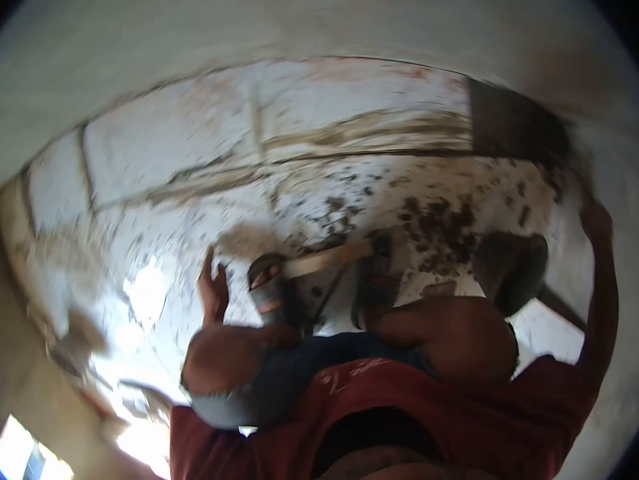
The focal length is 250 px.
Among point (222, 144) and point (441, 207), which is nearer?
point (222, 144)

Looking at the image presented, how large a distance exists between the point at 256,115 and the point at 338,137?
0.577ft

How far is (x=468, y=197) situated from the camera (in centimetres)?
54.6

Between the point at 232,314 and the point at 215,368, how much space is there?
45.4cm

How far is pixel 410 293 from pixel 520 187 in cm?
48.2

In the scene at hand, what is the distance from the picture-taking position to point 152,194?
1.577 feet

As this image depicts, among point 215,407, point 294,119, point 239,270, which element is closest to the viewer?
point 215,407

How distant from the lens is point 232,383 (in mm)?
174

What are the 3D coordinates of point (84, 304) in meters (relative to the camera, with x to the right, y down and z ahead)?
(-0.871, 0.229, 0.569)

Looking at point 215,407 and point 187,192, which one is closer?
point 215,407

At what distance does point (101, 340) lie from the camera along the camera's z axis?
61.9 cm

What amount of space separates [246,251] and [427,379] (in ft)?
1.520

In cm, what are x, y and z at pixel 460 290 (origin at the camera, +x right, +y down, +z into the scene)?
(42.4, 14.6, 64.0)

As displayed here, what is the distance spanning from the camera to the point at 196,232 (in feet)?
1.714

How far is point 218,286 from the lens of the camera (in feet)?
1.465

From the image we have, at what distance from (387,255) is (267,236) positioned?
0.267 metres

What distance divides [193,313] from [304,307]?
31.2cm

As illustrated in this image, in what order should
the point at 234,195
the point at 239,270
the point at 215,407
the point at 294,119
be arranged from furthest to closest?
the point at 239,270
the point at 234,195
the point at 294,119
the point at 215,407

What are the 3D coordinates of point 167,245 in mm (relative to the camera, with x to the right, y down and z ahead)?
(-377, 11, 525)

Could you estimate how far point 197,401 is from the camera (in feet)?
0.566

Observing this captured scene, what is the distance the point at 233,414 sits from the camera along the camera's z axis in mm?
168

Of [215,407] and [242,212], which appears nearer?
[215,407]

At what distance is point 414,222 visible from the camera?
0.552 metres
